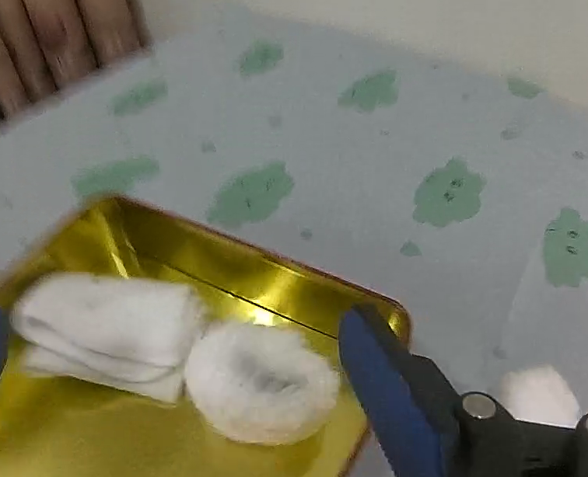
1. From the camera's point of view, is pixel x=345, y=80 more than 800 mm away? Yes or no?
No
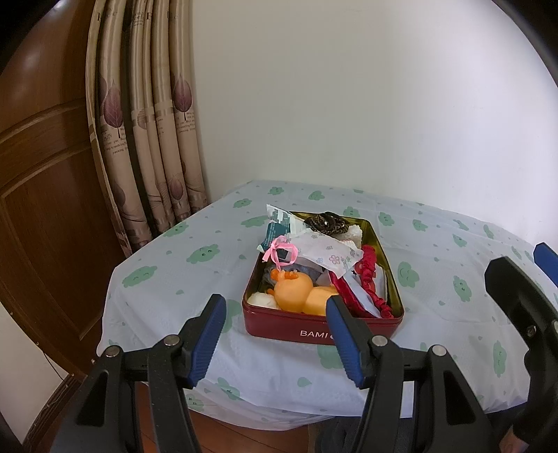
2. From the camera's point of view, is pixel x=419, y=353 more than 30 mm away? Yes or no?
Yes
